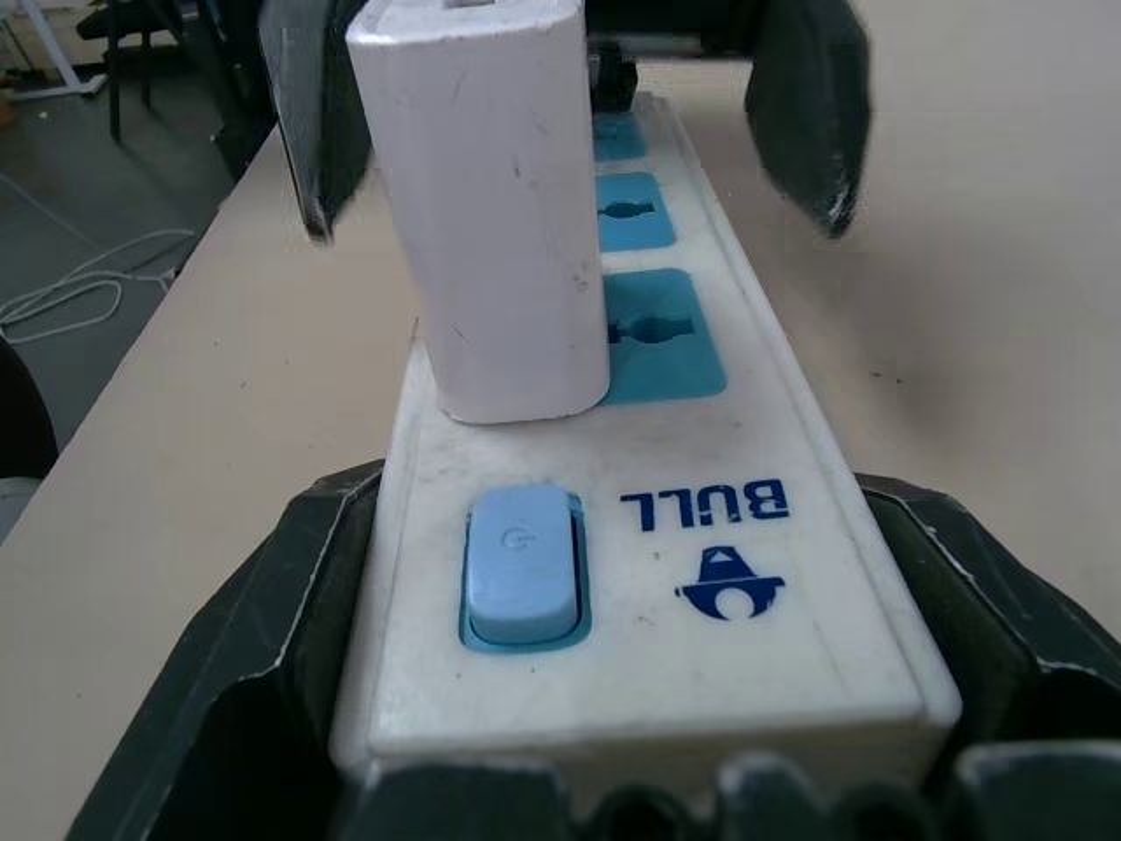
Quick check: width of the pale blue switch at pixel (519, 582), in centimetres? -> 1.1 centimetres
